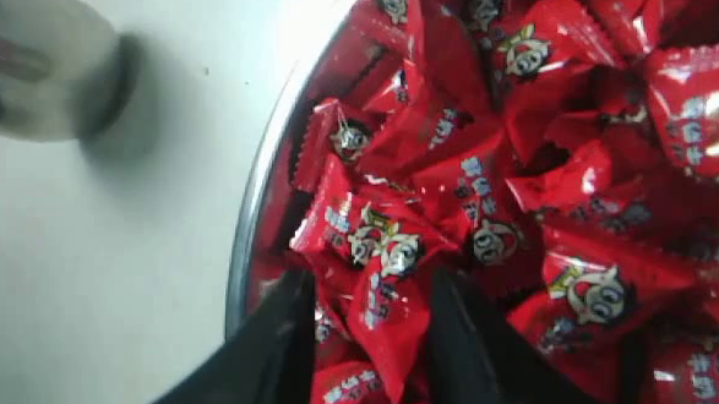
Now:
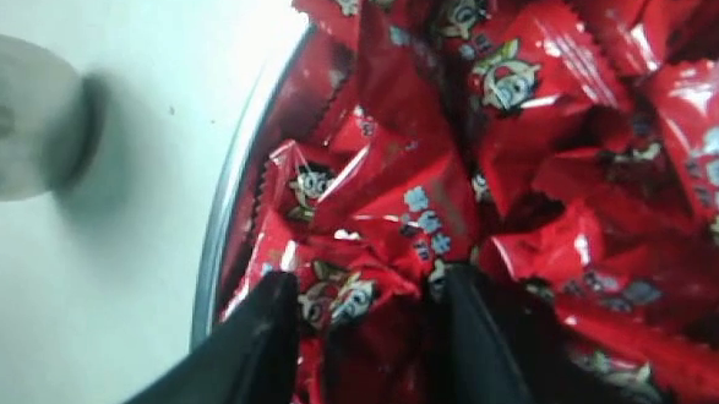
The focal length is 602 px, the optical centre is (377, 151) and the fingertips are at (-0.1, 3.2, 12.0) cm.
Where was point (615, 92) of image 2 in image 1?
[612, 55]
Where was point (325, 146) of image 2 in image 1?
[361, 107]
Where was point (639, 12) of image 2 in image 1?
[640, 7]
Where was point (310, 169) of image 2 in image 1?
[348, 125]
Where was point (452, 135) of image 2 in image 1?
[483, 95]
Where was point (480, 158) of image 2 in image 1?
[504, 116]
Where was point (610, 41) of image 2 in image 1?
[615, 28]
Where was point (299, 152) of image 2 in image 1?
[340, 109]
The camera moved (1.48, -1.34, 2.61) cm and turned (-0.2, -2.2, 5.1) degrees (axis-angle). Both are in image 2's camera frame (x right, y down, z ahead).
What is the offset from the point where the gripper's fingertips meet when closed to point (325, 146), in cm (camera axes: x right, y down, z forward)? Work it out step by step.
Match in image 1: (361, 107)
Lens distortion: small
Without the rotation = (361, 107) rotated by (0.2, 2.2, -5.1) degrees = (380, 105)
Shift in x = 380 - 325 = 55 px
Pixels from centre = 380 - 377 = 3 px
Depth = (focal length · move right - pixels from centre · move ahead) / shift = (602 · 1.48 - 3 · 2.61) / 55 = (890.96 - 7.83) / 55 = 883.13 / 55 = 16.1 cm
Right of the camera = (x - centre x) · depth / focal length = (325 - 377) · 16.1 / 602 = -1.4 cm
Down from the camera = (y - centre y) · depth / focal length = (146 - 151) · 16.1 / 602 = -0.1 cm
Offset = (right, down, depth) - fingertips = (-1.4, -0.1, 16.1) - (-0.1, 3.2, 12.0) = (-1.3, -3.3, 4.1) cm
Would closing now pinch that exact spot? no
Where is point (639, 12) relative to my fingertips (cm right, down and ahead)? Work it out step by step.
Match in image 1: (640, 7)
Lens distortion: small
Without the rotation = (640, 7) rotated by (0.2, 2.2, -5.1) degrees = (654, -22)
Shift in y = -22 - 12 = -34 px
Pixels from centre = -22 - 151 = -173 px
Depth = (focal length · move down - pixels from centre · move ahead) / shift = (602 · (-1.34) - (-173) · 2.61) / (-34) = (-806.68 - (-451.53)) / (-34) = -355.15 / (-34) = 10.4 cm
Right of the camera = (x - centre x) · depth / focal length = (639 - 377) · 10.4 / 602 = 4.5 cm
Down from the camera = (y - centre y) · depth / focal length = (12 - 151) · 10.4 / 602 = -2.4 cm
Offset = (right, down, depth) - fingertips = (4.5, -2.4, 10.4) - (-0.1, 3.2, 12.0) = (4.6, -5.6, -1.6) cm
Would closing now pinch that exact spot? no
